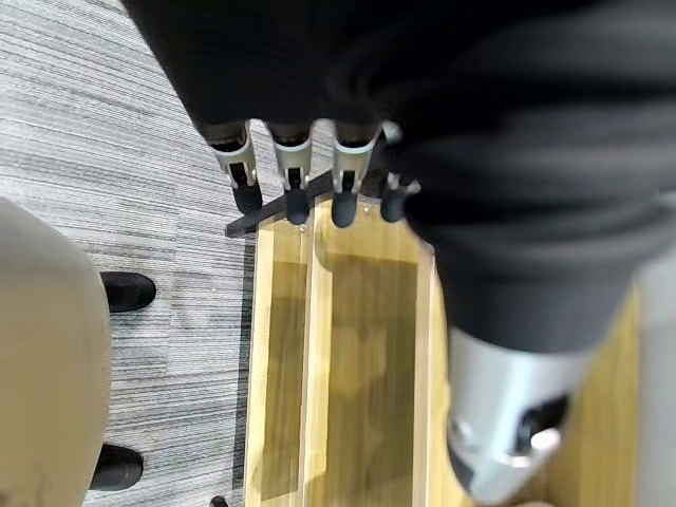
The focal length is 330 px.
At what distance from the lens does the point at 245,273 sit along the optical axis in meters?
0.64

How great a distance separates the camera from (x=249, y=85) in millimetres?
69

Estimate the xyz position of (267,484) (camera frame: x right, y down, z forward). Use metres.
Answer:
(-0.129, 0.350, 0.546)

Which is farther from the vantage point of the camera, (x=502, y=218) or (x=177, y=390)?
(x=177, y=390)

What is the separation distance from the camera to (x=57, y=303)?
16.0 cm

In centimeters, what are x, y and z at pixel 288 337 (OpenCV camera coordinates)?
(-10.0, 11.3, 57.9)

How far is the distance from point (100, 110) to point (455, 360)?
2.199 feet

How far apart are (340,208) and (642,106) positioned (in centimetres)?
13.6

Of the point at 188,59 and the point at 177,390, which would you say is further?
the point at 177,390

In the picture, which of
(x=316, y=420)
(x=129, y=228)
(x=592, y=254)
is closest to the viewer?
(x=592, y=254)

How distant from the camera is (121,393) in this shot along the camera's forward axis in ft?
1.72

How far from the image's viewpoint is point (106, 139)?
52.1 centimetres

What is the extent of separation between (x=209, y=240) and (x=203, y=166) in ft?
0.44

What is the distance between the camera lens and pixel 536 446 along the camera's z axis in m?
0.06

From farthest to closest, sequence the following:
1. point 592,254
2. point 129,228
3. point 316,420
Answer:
point 129,228
point 316,420
point 592,254

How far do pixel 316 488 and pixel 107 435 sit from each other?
35.3 centimetres

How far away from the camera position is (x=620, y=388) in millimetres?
336

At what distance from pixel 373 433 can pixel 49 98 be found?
0.68 meters

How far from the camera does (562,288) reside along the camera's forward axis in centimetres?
4.8

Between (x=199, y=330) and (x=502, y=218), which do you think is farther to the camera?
(x=199, y=330)

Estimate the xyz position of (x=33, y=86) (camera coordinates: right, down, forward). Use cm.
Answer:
(-45.9, -27.6, 47.2)

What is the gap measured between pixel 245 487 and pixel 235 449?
0.320 feet

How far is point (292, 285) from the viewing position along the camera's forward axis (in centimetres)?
58.7
